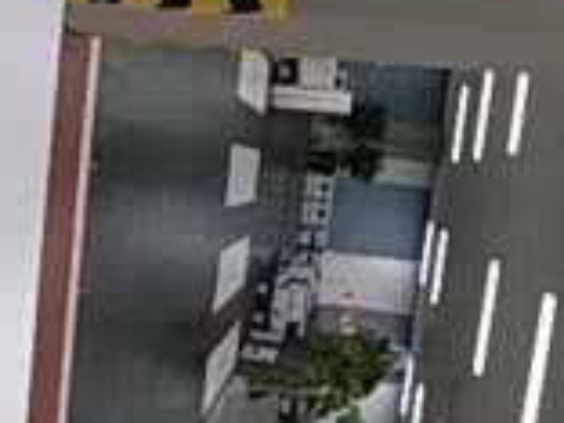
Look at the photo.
camera-to-pixel (533, 363) distance: 6.42 meters
estimated depth of pixel (113, 164): 3.47 meters
pixel (106, 34) z-depth: 2.70 meters
pixel (298, 135) camera distance: 11.66 meters
